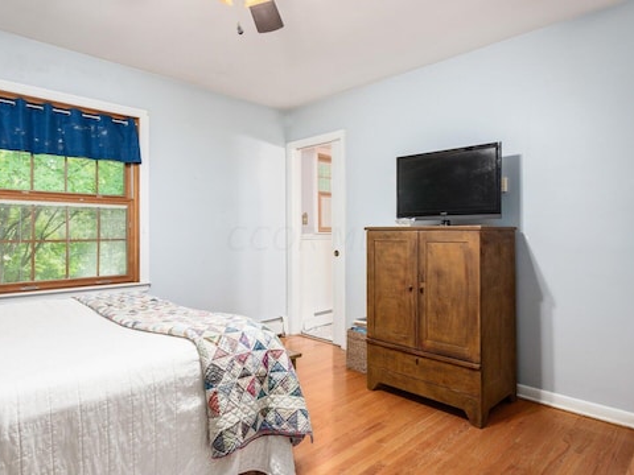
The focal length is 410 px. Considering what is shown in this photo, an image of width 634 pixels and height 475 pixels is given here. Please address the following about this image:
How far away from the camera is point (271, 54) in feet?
10.4

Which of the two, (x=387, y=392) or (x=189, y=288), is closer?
(x=387, y=392)

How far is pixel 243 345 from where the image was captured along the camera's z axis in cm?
169

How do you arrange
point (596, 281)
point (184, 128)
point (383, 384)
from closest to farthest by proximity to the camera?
point (596, 281) → point (383, 384) → point (184, 128)

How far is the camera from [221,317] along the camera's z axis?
1.96 metres

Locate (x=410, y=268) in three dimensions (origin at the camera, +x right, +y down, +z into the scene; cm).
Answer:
(64, 21, 283)

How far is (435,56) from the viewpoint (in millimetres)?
3219

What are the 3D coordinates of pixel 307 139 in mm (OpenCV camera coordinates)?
(-109, -1061, 4424)

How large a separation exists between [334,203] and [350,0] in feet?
6.58

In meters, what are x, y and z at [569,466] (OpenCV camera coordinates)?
(1.25, 1.13, 2.05)

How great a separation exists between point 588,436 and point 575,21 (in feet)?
8.30

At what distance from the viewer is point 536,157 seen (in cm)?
283

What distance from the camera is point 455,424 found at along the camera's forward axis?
98.6 inches

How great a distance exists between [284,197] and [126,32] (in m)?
2.28

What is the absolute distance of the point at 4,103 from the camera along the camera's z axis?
9.28ft

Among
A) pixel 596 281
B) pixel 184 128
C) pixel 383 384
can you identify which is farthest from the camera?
pixel 184 128

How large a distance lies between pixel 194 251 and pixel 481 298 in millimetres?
2570

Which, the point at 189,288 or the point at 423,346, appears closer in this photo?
the point at 423,346

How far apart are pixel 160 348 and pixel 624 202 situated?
2.69 meters

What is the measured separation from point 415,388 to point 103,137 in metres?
3.06

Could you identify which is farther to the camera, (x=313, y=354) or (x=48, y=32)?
(x=313, y=354)

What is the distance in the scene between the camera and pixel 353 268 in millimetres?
3975

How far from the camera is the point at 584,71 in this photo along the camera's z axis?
2.62 m
